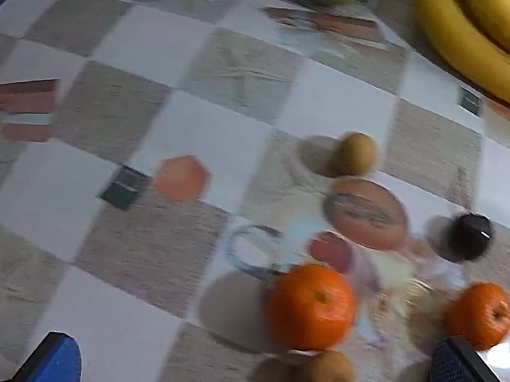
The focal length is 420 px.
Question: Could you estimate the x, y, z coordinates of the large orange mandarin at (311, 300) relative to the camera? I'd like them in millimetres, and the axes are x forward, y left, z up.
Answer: (176, -26, -38)

